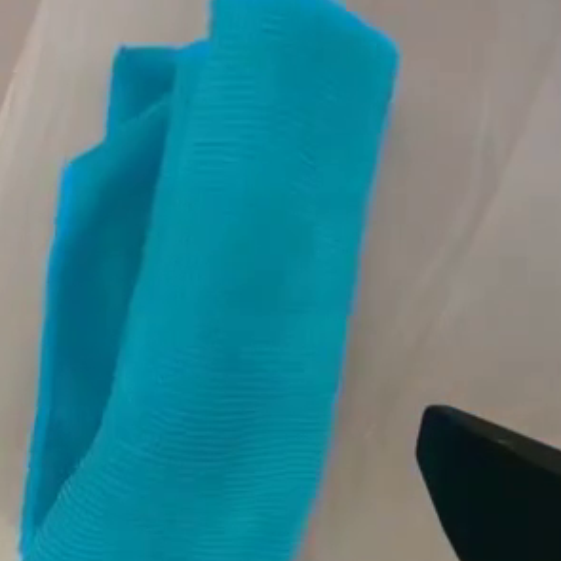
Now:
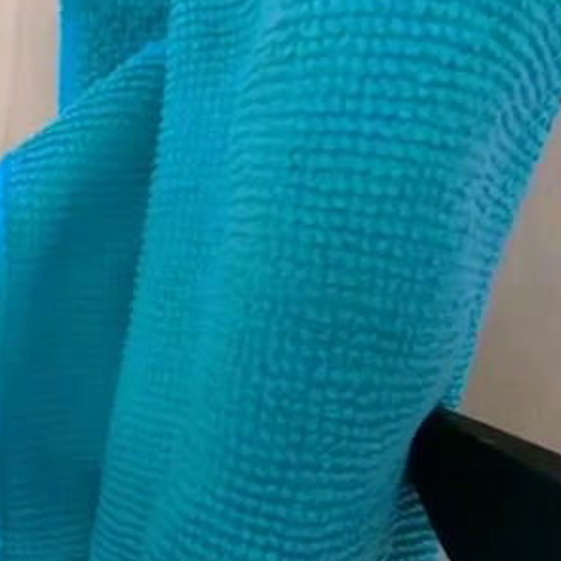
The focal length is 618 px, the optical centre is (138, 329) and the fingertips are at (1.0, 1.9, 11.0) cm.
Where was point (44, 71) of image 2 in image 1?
[98, 105]
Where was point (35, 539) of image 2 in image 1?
[71, 411]
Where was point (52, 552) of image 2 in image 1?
[80, 418]
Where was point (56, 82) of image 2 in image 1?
[105, 117]
